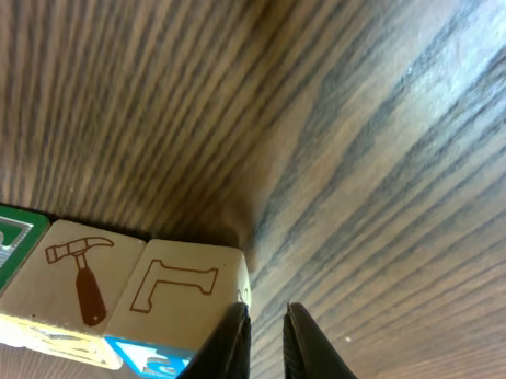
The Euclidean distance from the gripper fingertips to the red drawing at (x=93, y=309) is 1.8 in.
